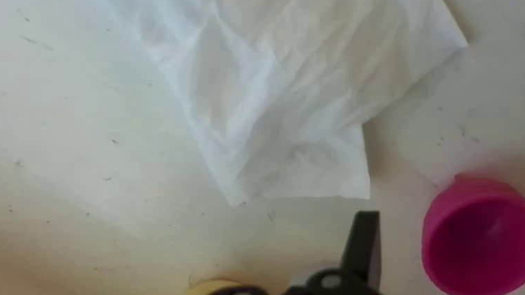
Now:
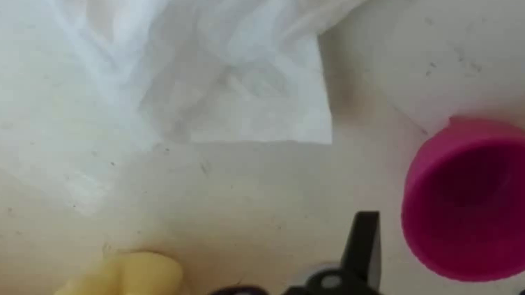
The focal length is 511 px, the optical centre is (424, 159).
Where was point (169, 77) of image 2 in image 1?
[259, 156]
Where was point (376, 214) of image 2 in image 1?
on the gripper
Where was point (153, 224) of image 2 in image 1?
[229, 259]
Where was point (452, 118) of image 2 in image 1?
[457, 175]
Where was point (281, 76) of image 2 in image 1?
[334, 151]
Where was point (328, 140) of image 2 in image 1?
[367, 196]
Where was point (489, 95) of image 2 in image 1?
[484, 159]
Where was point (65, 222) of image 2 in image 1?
[162, 259]
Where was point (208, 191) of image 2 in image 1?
[272, 233]
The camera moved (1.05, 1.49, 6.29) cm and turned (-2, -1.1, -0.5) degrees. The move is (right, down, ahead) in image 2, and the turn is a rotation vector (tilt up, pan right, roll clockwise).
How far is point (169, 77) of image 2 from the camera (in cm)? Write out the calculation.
In image 1: (259, 156)
Lens distortion: small
With the camera's turn undone = (259, 156) rotated by (2, 1.1, 0.5) degrees = (270, 137)
Disparity in x = 270 - 169 = 101 px
Pixels from centre = 270 - 424 = -154 px
Depth = (focal length × move right - pixels from centre × move ahead) / disparity = (511 × 1.05 - (-154) × 6.29) / 101 = (536.55 - (-968.66)) / 101 = 1505.21 / 101 = 14.9 cm
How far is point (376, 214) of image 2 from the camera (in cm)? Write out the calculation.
In image 1: it moves with the camera, so can't triangulate
Estimated depth ≈ 15.3 cm
